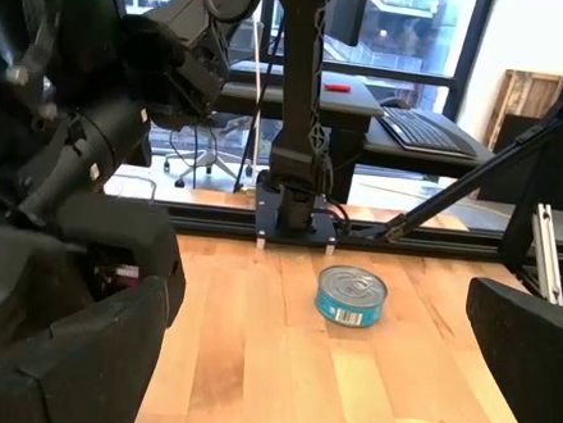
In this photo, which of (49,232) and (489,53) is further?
(489,53)

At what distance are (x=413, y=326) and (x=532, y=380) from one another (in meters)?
0.46

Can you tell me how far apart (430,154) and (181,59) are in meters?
0.94

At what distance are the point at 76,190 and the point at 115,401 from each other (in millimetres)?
138

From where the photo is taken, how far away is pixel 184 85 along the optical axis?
24.0 centimetres

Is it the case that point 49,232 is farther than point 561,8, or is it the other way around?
point 561,8

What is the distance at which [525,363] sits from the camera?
84 mm

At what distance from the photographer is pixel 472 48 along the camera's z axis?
11.549 ft

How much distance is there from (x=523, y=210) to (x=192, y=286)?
1.747ft

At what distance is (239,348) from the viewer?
44.0 cm

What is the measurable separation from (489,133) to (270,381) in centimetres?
386.1

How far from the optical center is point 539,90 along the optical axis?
3.47m

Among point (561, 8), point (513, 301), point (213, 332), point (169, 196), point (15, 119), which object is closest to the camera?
point (513, 301)

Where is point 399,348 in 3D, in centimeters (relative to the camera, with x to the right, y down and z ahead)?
(13.7, 15.8, 47.6)

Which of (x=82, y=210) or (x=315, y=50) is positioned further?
(x=315, y=50)

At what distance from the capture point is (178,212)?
685 millimetres

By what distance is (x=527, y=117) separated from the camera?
138.65 inches

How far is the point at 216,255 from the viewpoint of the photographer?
0.61 m

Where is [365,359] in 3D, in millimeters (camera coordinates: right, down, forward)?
(92, 163, 452)

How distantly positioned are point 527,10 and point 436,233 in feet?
11.62

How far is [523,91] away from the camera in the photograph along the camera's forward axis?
11.488ft

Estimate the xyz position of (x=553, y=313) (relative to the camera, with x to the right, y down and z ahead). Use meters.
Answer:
(0.054, 0.020, 0.082)

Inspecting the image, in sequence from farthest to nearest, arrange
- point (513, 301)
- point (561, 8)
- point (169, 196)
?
point (561, 8) → point (169, 196) → point (513, 301)
